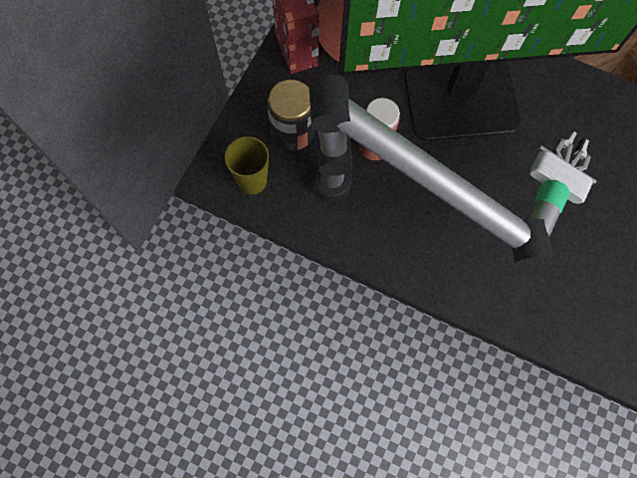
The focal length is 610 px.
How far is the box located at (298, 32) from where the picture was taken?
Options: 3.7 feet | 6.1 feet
3.7 feet
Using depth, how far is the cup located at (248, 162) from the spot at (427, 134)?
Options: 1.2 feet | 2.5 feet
1.2 feet
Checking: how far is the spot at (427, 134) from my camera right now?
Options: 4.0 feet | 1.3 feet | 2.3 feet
4.0 feet
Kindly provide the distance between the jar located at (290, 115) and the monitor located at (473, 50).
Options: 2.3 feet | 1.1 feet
1.1 feet
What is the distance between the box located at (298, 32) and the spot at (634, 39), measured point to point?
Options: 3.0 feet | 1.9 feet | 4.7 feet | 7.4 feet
4.7 feet
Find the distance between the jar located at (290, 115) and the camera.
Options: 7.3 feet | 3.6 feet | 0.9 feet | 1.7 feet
3.6 feet
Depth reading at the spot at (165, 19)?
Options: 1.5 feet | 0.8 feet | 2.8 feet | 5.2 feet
5.2 feet
